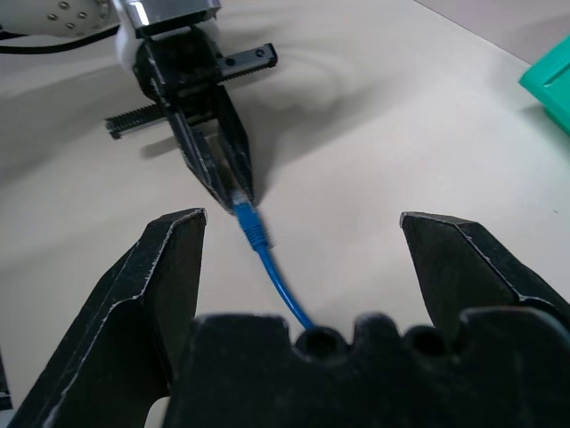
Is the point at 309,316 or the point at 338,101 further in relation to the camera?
the point at 338,101

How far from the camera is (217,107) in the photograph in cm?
21.4

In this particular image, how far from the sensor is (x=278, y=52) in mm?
273

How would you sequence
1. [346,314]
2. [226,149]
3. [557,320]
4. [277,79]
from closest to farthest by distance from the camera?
[557,320], [346,314], [226,149], [277,79]

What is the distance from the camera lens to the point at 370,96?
252 mm

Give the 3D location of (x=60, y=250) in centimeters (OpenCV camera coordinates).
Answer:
(-11.6, 1.9, 18.4)

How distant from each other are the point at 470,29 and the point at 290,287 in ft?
0.846

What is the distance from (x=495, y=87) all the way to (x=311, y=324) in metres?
0.218

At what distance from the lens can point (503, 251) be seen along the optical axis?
0.224 ft

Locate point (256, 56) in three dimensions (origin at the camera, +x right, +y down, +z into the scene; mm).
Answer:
(-15, -96, 214)

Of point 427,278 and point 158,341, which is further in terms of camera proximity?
point 427,278

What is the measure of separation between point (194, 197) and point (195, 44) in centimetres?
8.7

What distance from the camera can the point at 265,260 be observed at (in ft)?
0.600

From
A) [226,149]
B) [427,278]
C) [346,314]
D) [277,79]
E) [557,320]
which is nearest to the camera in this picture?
[557,320]

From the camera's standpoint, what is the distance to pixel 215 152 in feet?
0.755

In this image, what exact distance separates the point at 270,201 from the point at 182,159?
2.36 inches

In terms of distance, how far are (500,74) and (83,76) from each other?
0.311m

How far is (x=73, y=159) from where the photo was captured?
0.722 ft

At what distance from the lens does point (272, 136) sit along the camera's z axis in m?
0.234

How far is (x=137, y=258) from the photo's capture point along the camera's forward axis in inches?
2.61

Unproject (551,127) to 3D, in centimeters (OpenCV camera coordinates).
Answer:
(18.1, -5.8, 23.2)

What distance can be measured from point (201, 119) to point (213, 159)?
3.7 cm

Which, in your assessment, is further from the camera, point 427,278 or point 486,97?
point 486,97
